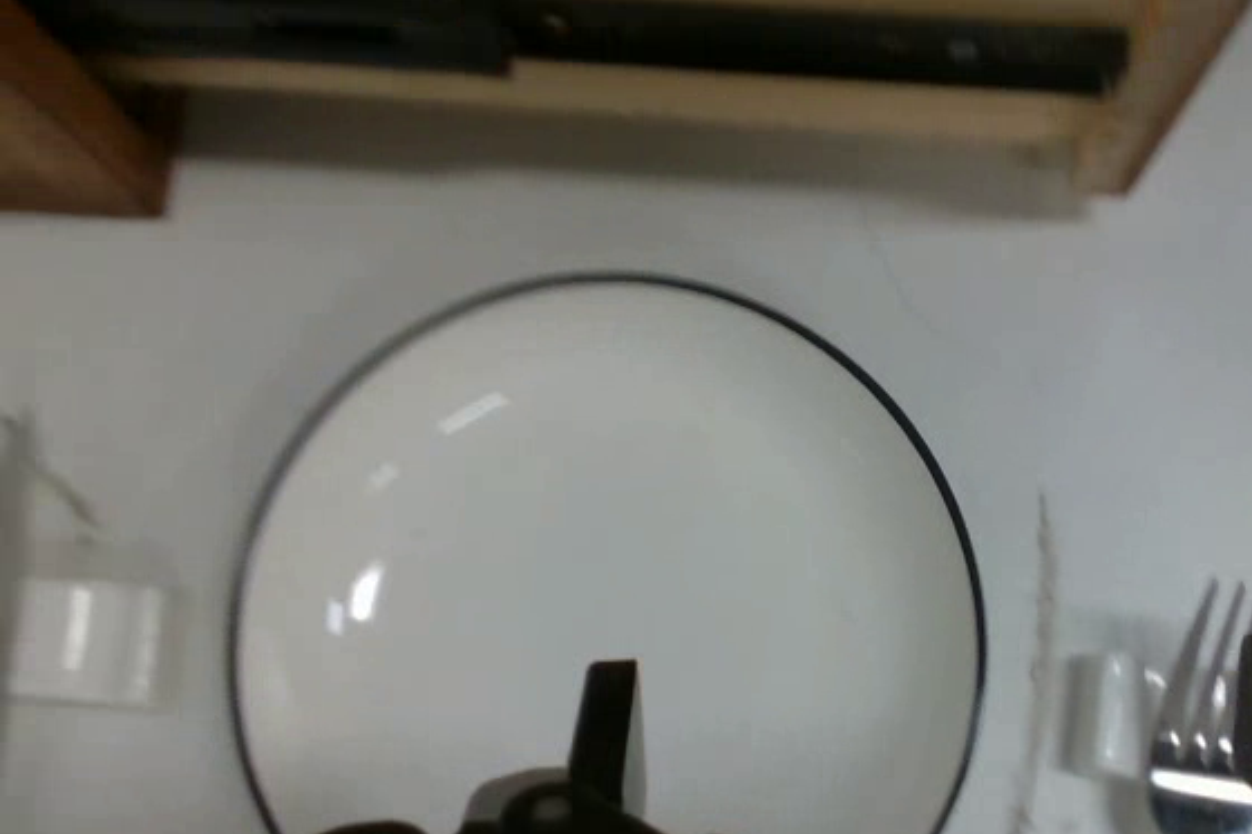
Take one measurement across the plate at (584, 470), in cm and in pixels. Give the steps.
Real size ≈ 18.1 cm
Edge pixels: (249, 541), (979, 617)
Apparent size = √((979 − 249)² + (617 − 541)²) = 734 px
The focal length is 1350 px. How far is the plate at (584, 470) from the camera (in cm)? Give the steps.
Distance = focal length × real size ÷ apparent size = 1350 × 18.1 ÷ 734 = 33.3 cm
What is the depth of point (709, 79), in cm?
32.8
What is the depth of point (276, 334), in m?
0.377
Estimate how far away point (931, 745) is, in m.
0.333
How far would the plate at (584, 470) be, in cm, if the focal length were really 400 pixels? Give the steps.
Distance = focal length × real size ÷ apparent size = 400 × 18.1 ÷ 734 = 9.9 cm
